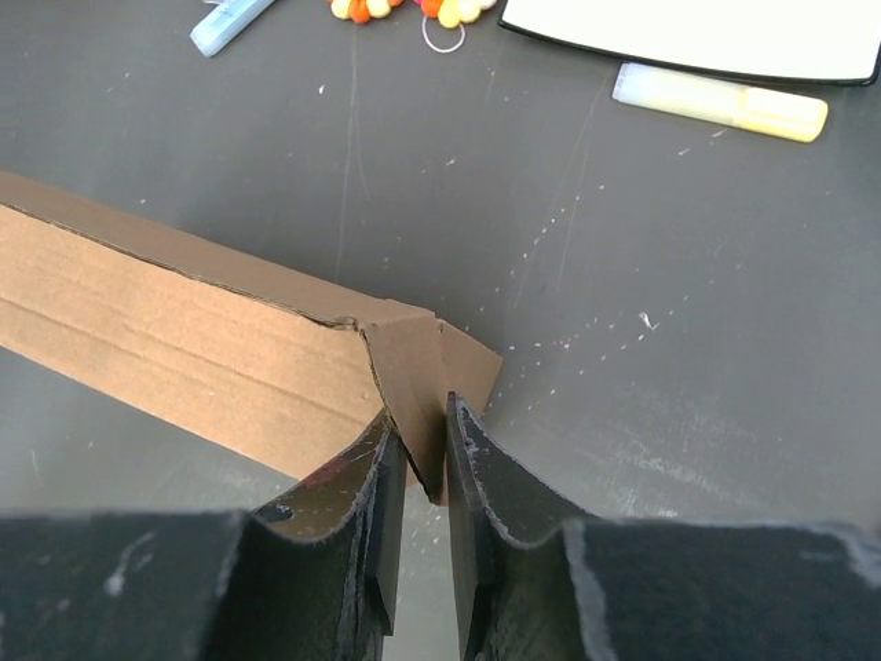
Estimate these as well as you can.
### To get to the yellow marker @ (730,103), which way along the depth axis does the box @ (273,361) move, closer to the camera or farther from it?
farther

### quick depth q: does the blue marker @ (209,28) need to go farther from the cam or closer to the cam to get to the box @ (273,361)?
closer

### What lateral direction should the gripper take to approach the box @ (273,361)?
left

